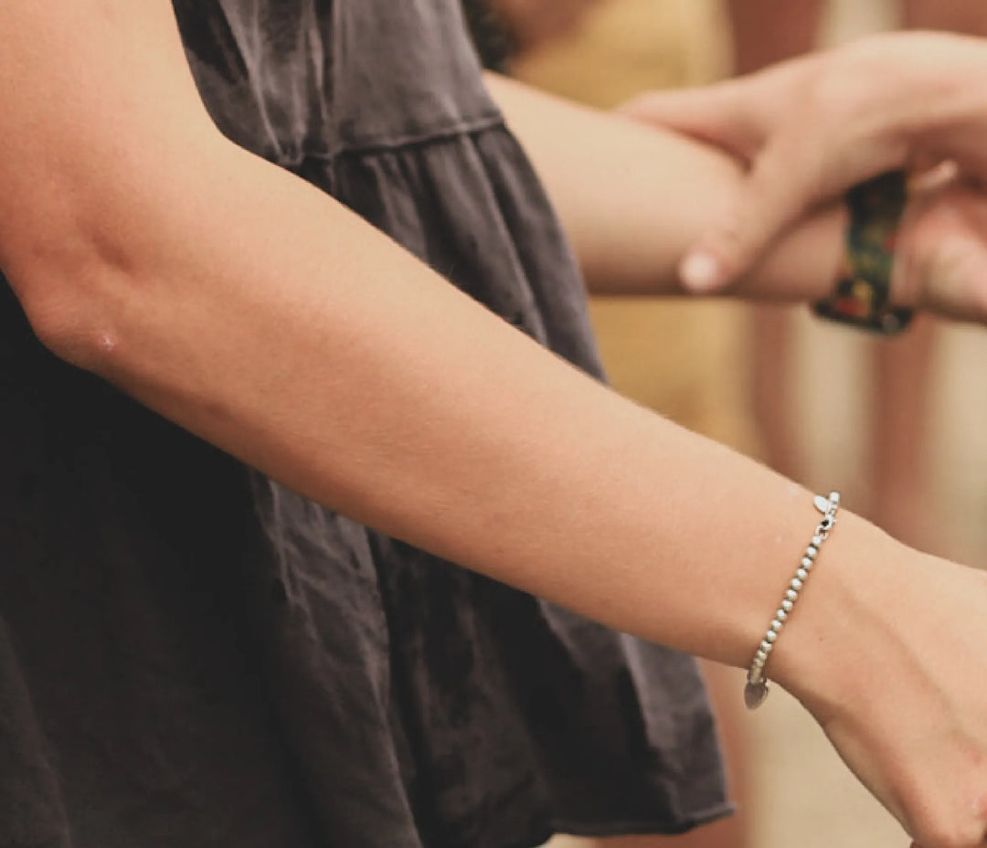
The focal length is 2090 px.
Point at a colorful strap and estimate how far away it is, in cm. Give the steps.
Location: (871, 258)
Endpoints: (861, 327), (883, 174)
Size in the image = sqrt((883 - 861)^2 + (327 - 174)^2) = 155 px
Real size ≈ 6.0 cm
Distance = focal length * real size / size in the image = 2090 * 6.0 / 155 = 80.9 cm
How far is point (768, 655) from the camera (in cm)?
62.3
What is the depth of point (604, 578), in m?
0.60
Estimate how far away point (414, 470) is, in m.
0.59
